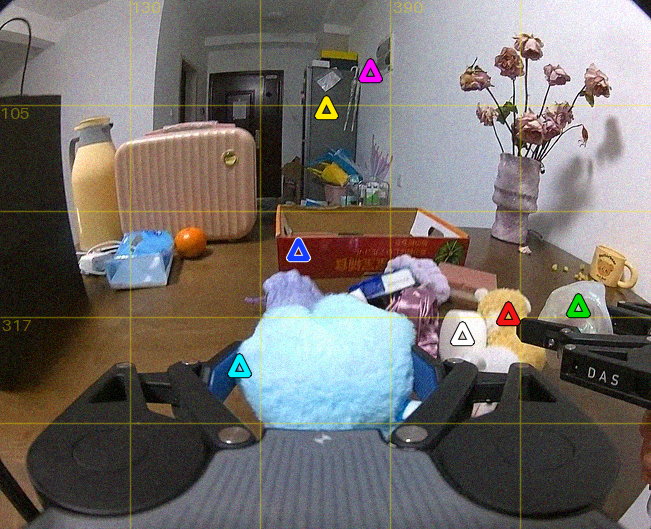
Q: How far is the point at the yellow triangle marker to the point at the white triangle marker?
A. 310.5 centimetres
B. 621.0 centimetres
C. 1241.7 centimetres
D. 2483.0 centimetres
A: A
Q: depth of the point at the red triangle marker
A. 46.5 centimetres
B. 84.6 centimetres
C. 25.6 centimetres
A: C
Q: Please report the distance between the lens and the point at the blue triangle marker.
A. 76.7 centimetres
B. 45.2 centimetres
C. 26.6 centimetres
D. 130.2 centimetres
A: B
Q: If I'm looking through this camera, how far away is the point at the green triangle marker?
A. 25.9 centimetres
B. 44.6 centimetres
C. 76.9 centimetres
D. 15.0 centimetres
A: D
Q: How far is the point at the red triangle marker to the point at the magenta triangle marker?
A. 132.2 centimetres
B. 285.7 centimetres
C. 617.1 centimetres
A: B
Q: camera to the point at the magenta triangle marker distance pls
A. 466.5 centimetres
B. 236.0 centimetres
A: B
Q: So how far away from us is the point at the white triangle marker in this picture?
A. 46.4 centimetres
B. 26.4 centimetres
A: B
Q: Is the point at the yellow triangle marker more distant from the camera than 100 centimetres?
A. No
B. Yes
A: B
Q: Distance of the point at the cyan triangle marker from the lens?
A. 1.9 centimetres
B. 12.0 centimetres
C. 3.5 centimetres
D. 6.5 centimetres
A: B
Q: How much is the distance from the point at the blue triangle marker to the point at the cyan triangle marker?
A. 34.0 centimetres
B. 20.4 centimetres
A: A
